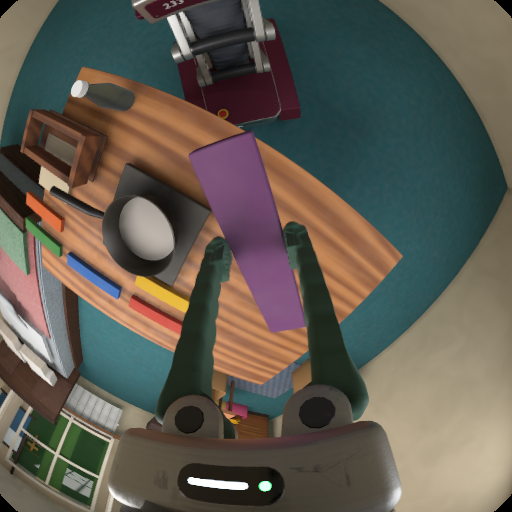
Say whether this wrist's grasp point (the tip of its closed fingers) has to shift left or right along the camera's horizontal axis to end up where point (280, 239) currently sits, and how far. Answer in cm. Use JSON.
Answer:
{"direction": "right", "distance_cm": 1.8}

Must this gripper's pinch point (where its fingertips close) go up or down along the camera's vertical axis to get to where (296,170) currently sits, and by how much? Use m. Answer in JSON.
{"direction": "up", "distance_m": 0.161}

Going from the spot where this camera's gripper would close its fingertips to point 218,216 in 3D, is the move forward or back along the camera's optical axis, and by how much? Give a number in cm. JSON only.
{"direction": "back", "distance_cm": 2.0}

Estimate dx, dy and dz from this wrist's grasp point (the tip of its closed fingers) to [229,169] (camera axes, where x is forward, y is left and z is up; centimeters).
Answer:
(-4.3, 1.8, 4.7)

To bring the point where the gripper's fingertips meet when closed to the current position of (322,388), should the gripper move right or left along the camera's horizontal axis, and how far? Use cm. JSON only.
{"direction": "right", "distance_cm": 1.7}

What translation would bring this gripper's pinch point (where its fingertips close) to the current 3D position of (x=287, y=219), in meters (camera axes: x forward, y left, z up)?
(0.266, -0.066, 0.068)

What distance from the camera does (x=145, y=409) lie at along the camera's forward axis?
2.90m

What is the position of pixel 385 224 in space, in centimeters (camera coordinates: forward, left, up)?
(125.3, -89.2, 21.7)

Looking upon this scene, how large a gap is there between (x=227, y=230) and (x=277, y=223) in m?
0.04

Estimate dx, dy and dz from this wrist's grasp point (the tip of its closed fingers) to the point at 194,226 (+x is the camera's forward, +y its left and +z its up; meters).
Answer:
(0.247, 0.128, 0.051)

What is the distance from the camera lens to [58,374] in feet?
5.74

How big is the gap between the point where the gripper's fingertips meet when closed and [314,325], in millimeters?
109

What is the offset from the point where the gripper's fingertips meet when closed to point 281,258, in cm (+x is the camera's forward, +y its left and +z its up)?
(0.3, -2.1, -1.2)

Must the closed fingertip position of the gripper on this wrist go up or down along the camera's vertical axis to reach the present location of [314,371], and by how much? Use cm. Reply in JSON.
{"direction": "down", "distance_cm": 4.5}

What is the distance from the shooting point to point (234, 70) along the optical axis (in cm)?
52.7

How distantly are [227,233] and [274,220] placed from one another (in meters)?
0.04

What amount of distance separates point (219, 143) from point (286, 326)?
0.21m

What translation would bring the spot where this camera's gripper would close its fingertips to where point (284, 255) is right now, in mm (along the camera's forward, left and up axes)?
(1, -23, -9)

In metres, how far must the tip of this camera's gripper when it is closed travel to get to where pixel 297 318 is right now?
0.11

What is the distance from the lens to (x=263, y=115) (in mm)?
772
